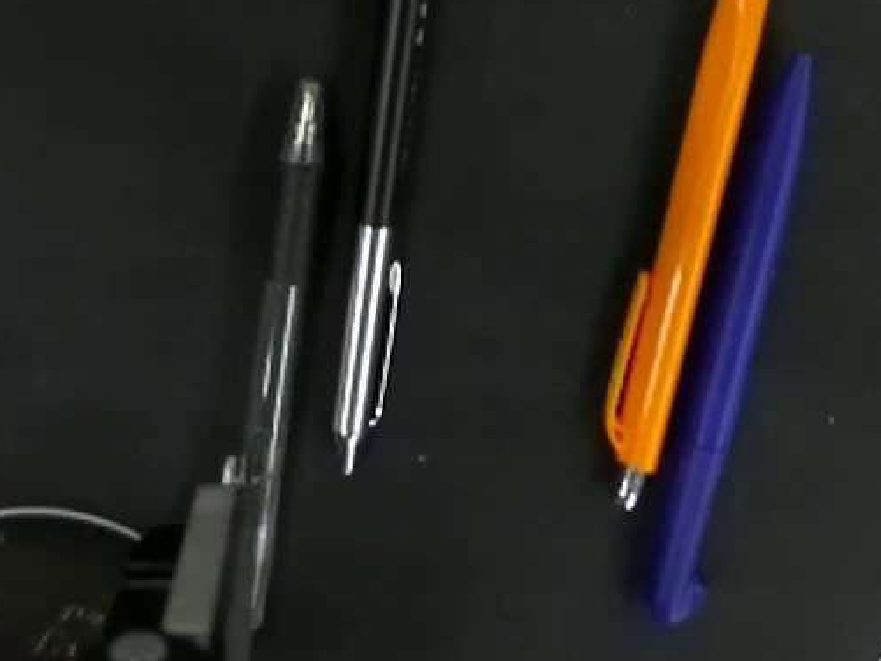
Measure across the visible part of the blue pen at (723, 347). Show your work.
Physical size ≈ 13.3 cm
Edges: (663, 621), (784, 73)
Size in the image = sqrt((784 - 663)^2 + (621 - 73)^2) = 561 px
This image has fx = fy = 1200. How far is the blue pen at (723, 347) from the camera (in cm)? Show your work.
Distance = focal length * physical size / size in the image = 1200 * 13.3 / 561 = 28.4 cm
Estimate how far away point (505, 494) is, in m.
0.286
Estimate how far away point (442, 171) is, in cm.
24.9
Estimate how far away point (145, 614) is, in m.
0.125
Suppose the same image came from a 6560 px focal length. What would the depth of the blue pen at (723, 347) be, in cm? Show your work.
Distance = focal length * physical size / size in the image = 6560 * 13.3 / 561 = 155.5 cm
